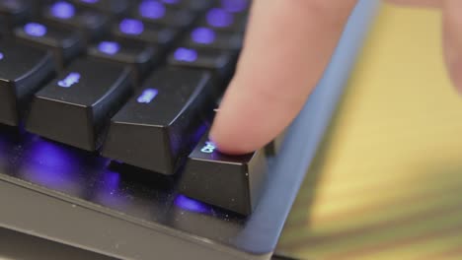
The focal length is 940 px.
what depth is the black keycap seen at column 162, row 120 at
Report lengths in centimeters. Round it. Answer: about 17 cm
